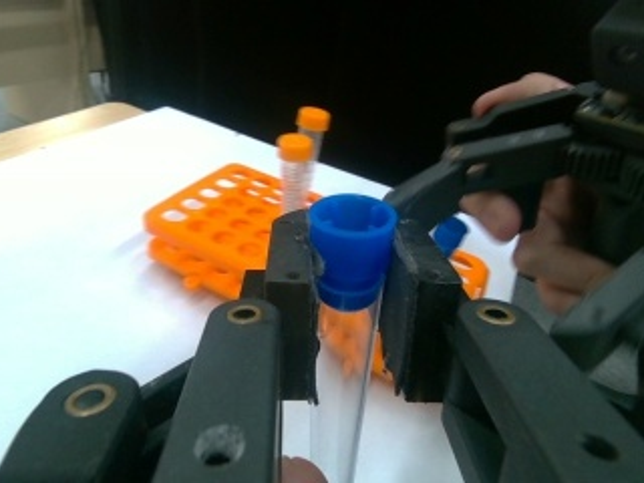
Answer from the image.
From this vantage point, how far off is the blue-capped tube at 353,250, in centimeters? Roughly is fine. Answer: Around 9 cm
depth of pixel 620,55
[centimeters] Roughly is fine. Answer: Around 15 cm
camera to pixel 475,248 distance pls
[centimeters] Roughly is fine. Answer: Around 44 cm
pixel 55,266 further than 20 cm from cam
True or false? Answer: True
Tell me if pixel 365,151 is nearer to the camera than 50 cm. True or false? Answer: False
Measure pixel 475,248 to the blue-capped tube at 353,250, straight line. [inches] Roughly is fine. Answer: Around 15 in
